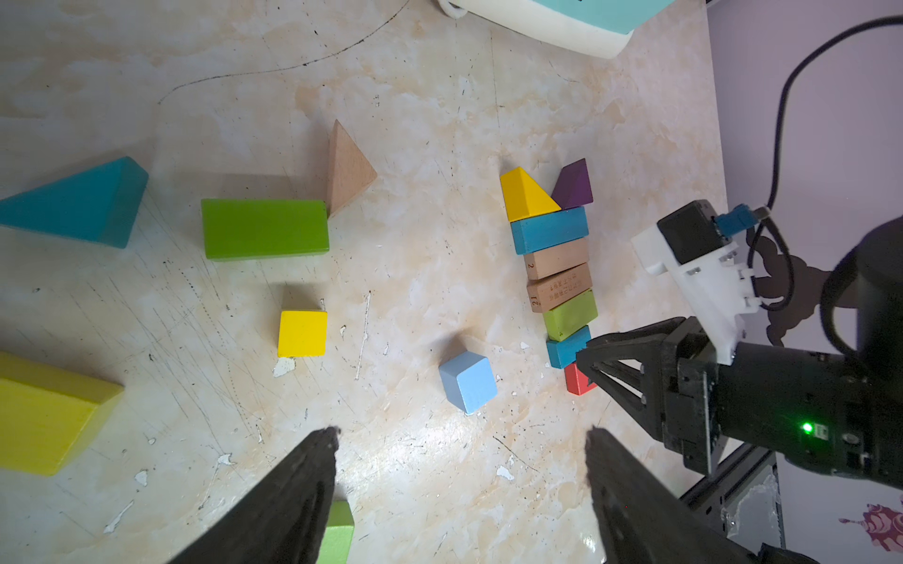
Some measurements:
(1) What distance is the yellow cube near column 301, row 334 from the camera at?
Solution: Approx. 18.3 cm
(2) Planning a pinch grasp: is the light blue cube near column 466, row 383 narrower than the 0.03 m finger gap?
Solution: No
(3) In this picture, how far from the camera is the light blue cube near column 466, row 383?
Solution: Approx. 23.0 cm
